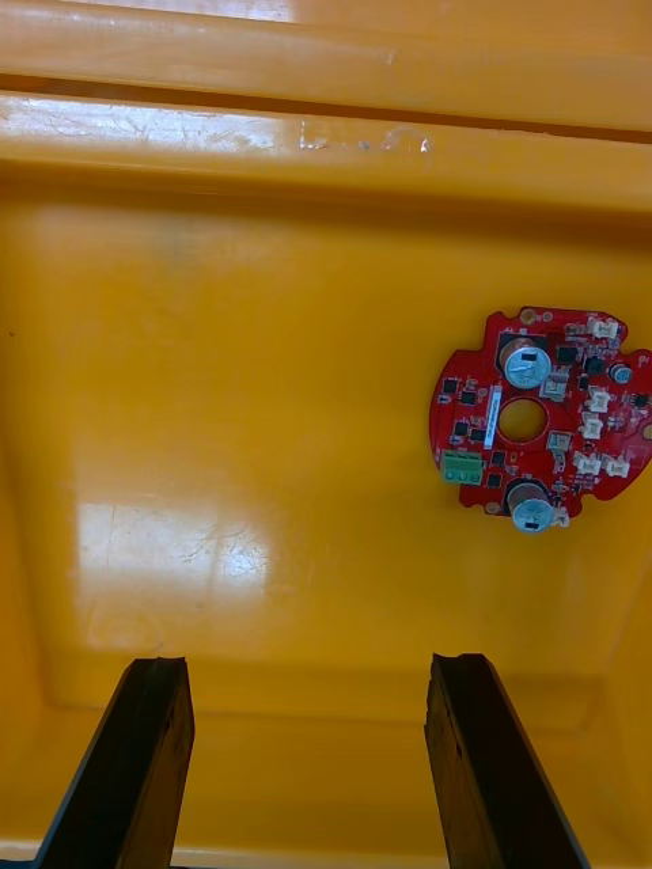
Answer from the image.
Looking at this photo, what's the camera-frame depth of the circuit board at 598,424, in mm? Approximately 207 mm.
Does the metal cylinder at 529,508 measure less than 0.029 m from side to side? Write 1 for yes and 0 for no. 1
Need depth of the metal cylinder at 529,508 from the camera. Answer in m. The depth is 0.214 m.
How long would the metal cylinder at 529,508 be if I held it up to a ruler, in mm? Around 21 mm, longest side.
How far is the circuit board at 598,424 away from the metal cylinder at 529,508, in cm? That's roughly 4.2 cm.
